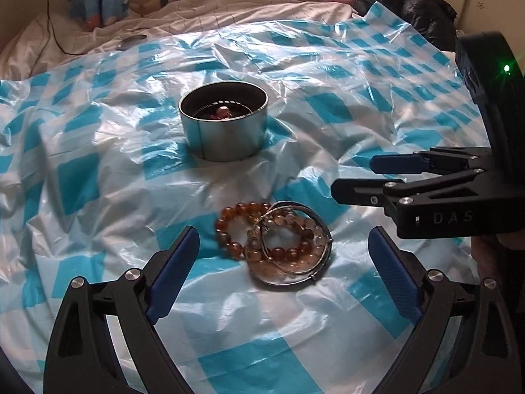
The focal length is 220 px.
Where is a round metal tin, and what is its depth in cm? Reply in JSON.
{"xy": [223, 127], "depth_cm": 20.2}
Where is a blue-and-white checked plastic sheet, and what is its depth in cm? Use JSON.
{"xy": [102, 185], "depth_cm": 16.5}
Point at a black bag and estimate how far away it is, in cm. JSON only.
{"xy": [418, 15], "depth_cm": 62.0}
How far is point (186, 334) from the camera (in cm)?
9.8
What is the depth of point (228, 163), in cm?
22.2
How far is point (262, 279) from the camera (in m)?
0.14
